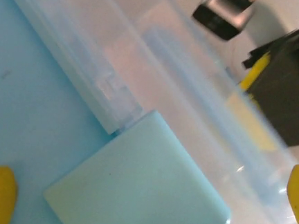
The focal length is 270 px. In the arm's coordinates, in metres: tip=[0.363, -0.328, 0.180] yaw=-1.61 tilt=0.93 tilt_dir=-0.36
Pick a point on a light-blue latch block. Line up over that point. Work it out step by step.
Light-blue latch block: pixel (133, 190)
Where the gripper would land: (140, 182)
Offset right in the image: about -0.002 m
Offset up in the image: about -0.003 m
Image right, in the arm's axes = (cos(yaw), sin(yaw)) = (cos(-1.61), sin(-1.61)) = (-0.039, -0.999)
Image up, in the arm's axes = (-sin(yaw), cos(yaw)) = (0.999, -0.039)
Move = offset right * image right + offset up * image up = -0.002 * (-0.039, -0.999) + (-0.003) * (0.999, -0.039) = (-0.003, 0.002) m
Goal = tip + move = (0.363, -0.328) + (-0.003, 0.002) = (0.360, -0.326) m
Distance to move = sqrt((-0.003)^2 + 0.002^2) = 0.004 m
Lined up before the move (within 0.02 m)? 0.004 < 0.02, so yes
